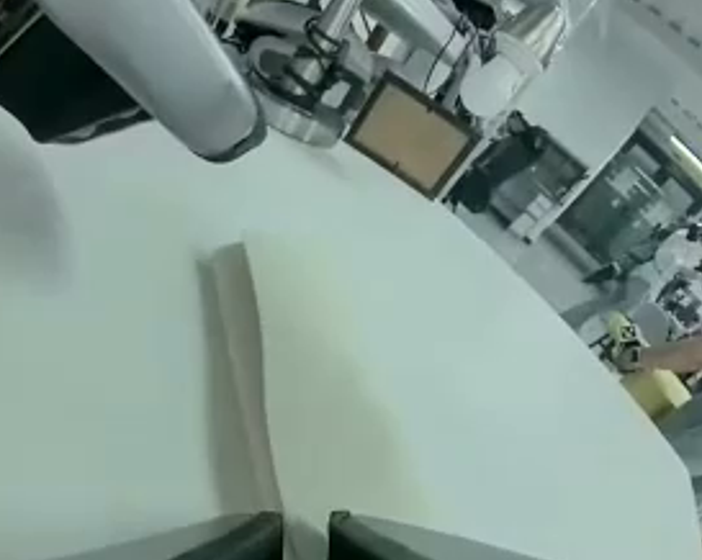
The spot at x=484, y=494 sits 18.4 cm from the camera.
Out of the spot at x=317, y=486 and the spot at x=438, y=425, closest to the camera is the spot at x=317, y=486.
Measured point to point, the spot at x=286, y=68 and the spot at x=3, y=86 are 36.9 cm apart.
